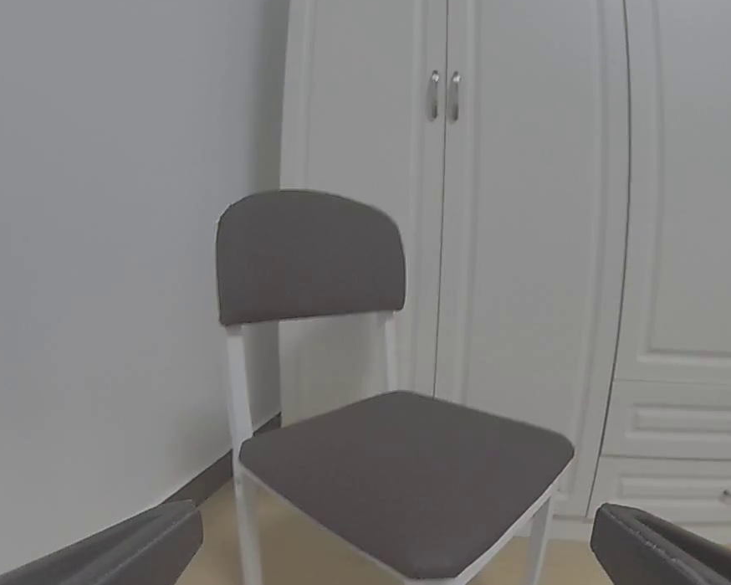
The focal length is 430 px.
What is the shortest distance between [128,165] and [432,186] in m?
0.656

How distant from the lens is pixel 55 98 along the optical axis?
2.124 feet

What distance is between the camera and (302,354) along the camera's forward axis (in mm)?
1069

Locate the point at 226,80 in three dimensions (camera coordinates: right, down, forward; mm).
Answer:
(-393, -590, 1117)

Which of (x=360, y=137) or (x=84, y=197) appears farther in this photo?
(x=360, y=137)

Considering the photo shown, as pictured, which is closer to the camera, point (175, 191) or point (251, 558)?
point (251, 558)

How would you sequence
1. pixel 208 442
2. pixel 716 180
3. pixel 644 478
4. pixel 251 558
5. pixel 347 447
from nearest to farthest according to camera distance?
pixel 347 447 → pixel 251 558 → pixel 716 180 → pixel 644 478 → pixel 208 442

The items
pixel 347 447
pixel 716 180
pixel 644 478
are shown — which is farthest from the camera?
pixel 644 478

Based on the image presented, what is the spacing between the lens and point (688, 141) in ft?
2.458

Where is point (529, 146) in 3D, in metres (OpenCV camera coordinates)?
(0.344, -0.311, 0.856)

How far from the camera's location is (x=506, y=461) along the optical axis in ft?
1.781

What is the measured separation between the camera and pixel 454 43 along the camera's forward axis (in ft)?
2.863

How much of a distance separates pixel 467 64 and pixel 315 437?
31.95 inches

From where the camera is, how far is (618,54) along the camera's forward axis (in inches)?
30.33

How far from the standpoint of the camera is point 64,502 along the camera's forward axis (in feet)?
2.271

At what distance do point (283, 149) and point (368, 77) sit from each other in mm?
267

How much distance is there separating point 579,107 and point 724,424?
792 millimetres

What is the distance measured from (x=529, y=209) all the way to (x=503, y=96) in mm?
252

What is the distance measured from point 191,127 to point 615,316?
3.577 feet

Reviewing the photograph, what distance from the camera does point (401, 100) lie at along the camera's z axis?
92.5cm

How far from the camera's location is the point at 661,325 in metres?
0.812

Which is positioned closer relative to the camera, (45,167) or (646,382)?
(45,167)

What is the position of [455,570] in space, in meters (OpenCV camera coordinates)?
(0.083, 0.263, 0.361)
